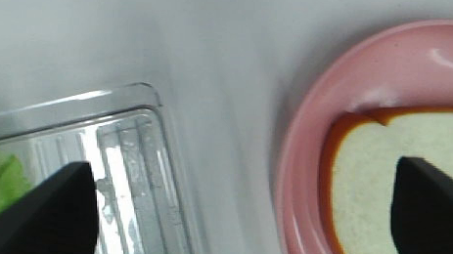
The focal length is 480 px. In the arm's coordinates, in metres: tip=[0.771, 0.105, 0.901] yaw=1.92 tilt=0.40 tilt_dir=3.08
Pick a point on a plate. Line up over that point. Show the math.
Plate: at (435, 63)
Going straight down, the gripper lands at: (191, 119)
Gap right in the picture ≈ 0.151 m
Gap up in the picture ≈ 0.037 m
Picture right, in the arm's axes = (cos(yaw), sin(yaw)) = (cos(1.92), sin(1.92)) = (-0.342, 0.940)
Picture up, in the arm's axes = (-sin(yaw), cos(yaw)) = (-0.940, -0.342)
Move = gap right * picture right + gap up * picture up = 0.151 * (-0.342, 0.940) + 0.037 * (-0.940, -0.342) = (-0.086, 0.129) m
New position = tip + move = (0.771, 0.105) + (-0.086, 0.129) = (0.685, 0.234) m
Length of the move = sqrt((-0.086)^2 + 0.129^2) = 0.155 m
Lined up to begin with (within 0.02 m)? 0.155 >= 0.02, so no
